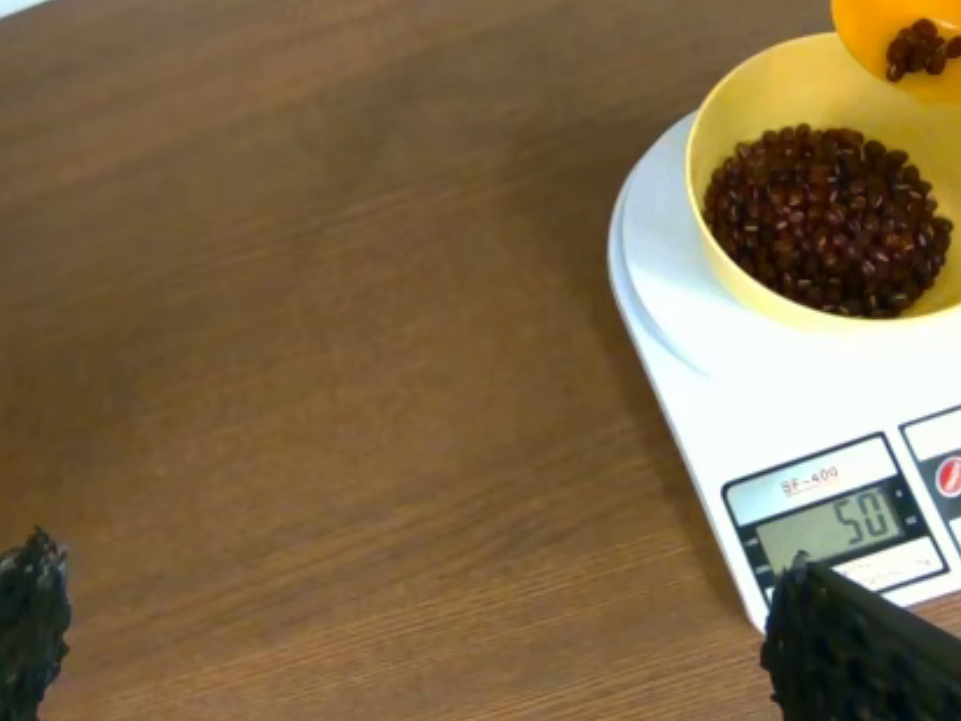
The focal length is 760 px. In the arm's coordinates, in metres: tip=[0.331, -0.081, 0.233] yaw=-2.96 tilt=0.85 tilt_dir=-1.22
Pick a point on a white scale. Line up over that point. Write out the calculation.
White scale: pixel (908, 453)
Where the gripper would land: (536, 620)
Error right in the image ≈ 0.148 m
Error up in the image ≈ 0.060 m
Image right, in the arm's axes = (cos(yaw), sin(yaw)) = (cos(-2.96), sin(-2.96)) = (-0.984, -0.181)
Image up, in the arm's axes = (-sin(yaw), cos(yaw)) = (0.181, -0.984)
Move = error right × image right + error up × image up = 0.148 × (-0.984, -0.181) + 0.060 × (0.181, -0.984) = (-0.135, -0.086) m
New position = tip + move = (0.331, -0.081) + (-0.135, -0.086) = (0.196, -0.167) m
Distance to move = √((-0.135)² + (-0.086)²) = 0.160 m
Already lined up (within 0.02 m)? 0.160 ≥ 0.02, so no
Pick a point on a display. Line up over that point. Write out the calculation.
Display: pixel (845, 523)
Where the gripper would land: (536, 620)
Error right in the image ≈ 0.121 m
Error up in the image ≈ 0.035 m
Image right, in the arm's axes = (cos(yaw), sin(yaw)) = (cos(-2.96), sin(-2.96)) = (-0.984, -0.181)
Image up, in the arm's axes = (-sin(yaw), cos(yaw)) = (0.181, -0.984)
Move = error right × image right + error up × image up = 0.121 × (-0.984, -0.181) + 0.035 × (0.181, -0.984) = (-0.113, -0.056) m
New position = tip + move = (0.331, -0.081) + (-0.113, -0.056) = (0.218, -0.137) m
Distance to move = √((-0.113)² + (-0.056)²) = 0.126 m
Already lined up (within 0.02 m)? 0.126 ≥ 0.02, so no
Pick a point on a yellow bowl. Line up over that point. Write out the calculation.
Yellow bowl: pixel (798, 82)
Where the gripper would land: (536, 620)
Error right in the image ≈ 0.118 m
Error up in the image ≈ 0.201 m
Image right, in the arm's axes = (cos(yaw), sin(yaw)) = (cos(-2.96), sin(-2.96)) = (-0.984, -0.181)
Image up, in the arm's axes = (-sin(yaw), cos(yaw)) = (0.181, -0.984)
Move = error right × image right + error up × image up = 0.118 × (-0.984, -0.181) + 0.201 × (0.181, -0.984) = (-0.080, -0.219) m
New position = tip + move = (0.331, -0.081) + (-0.080, -0.219) = (0.251, -0.300) m
Distance to move = √((-0.080)² + (-0.219)²) = 0.233 m
Already lined up (within 0.02 m)? 0.233 ≥ 0.02, so no
